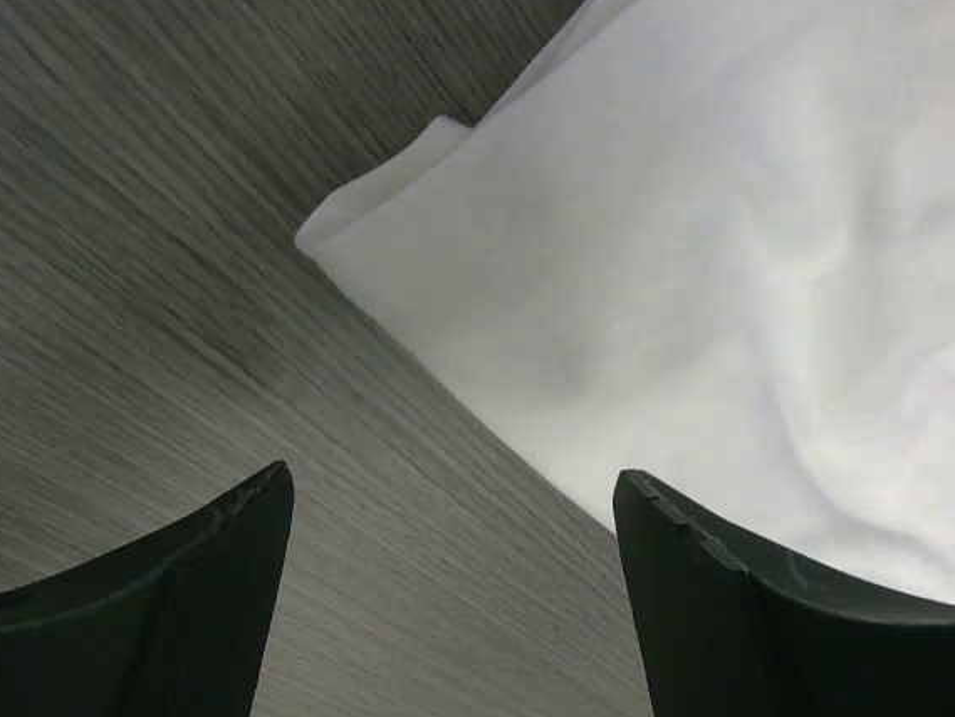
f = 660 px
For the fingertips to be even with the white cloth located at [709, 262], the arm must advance 0.05 m.
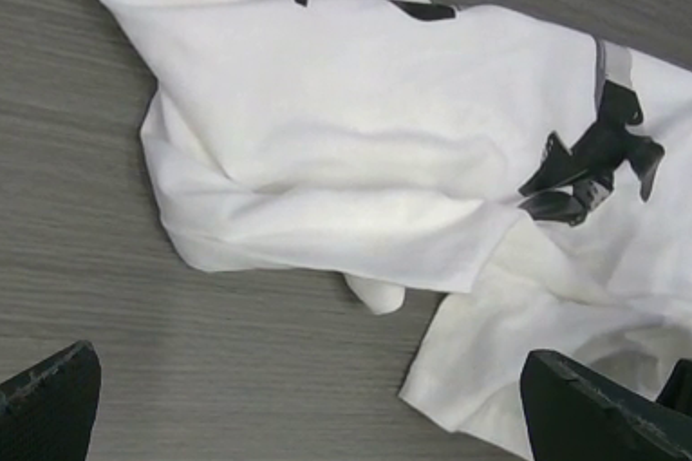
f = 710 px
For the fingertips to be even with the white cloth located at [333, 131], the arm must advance 0.21 m.
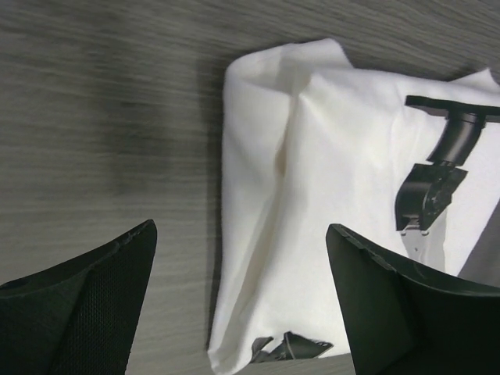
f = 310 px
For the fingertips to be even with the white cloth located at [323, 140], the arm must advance 0.05 m.
